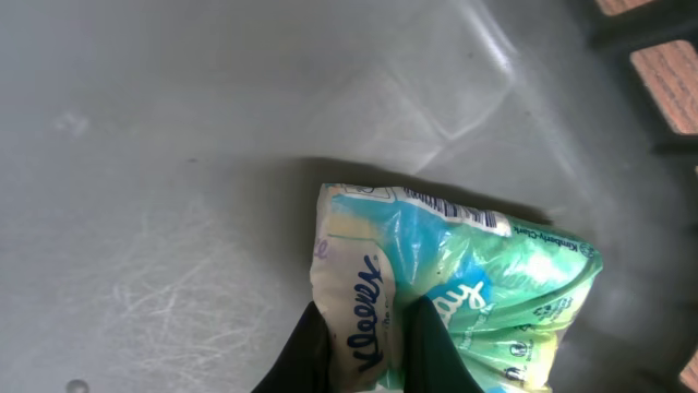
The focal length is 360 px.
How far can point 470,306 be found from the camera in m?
0.097

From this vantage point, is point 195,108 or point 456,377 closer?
point 456,377

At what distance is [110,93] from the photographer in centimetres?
9.4

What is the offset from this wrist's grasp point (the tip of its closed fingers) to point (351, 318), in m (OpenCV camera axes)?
(0.001, -0.008, -0.020)

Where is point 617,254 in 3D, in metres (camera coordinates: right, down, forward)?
(0.085, 0.018, 0.111)

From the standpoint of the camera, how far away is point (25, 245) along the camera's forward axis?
0.332 feet

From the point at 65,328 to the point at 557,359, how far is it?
16.0 cm

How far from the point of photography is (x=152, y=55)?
93 millimetres

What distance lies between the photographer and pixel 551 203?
4.31 inches

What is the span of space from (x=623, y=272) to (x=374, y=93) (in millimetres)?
97

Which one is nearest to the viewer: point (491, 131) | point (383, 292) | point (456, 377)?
point (456, 377)

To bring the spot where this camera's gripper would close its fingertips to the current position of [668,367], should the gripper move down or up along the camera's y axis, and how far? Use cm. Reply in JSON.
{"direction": "down", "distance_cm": 1.7}

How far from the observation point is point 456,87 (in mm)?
100

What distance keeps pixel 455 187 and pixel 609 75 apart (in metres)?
0.047

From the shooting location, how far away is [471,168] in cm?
10.6

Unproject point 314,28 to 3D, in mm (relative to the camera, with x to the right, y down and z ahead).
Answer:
(-10, -45, 94)

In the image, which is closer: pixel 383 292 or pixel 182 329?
pixel 383 292

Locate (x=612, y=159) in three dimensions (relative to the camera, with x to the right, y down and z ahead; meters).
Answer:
(0.075, -0.011, 0.101)

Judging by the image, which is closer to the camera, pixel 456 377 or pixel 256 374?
pixel 456 377

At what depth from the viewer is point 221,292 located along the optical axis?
0.109 meters

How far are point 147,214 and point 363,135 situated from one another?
6.7 cm

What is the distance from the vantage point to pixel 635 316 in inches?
4.40

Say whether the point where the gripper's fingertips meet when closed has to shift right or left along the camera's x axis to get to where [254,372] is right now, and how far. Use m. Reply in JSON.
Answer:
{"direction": "left", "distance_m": 0.031}

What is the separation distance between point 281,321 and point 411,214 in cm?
5.6

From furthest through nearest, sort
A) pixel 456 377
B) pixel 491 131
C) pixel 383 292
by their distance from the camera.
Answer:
1. pixel 491 131
2. pixel 383 292
3. pixel 456 377

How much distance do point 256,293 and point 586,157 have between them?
107 millimetres

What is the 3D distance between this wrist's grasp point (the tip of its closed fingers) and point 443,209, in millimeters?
40
